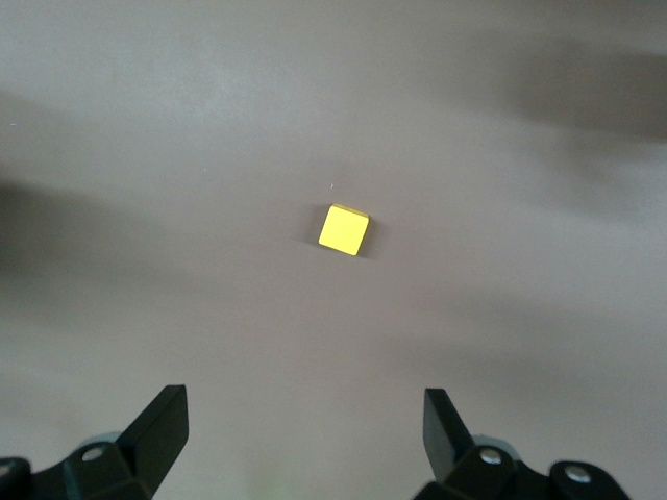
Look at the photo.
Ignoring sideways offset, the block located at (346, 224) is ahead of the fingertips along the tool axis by 33.3 cm.
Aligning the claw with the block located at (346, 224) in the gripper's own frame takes 2.6 cm to the right and 5.4 cm up.
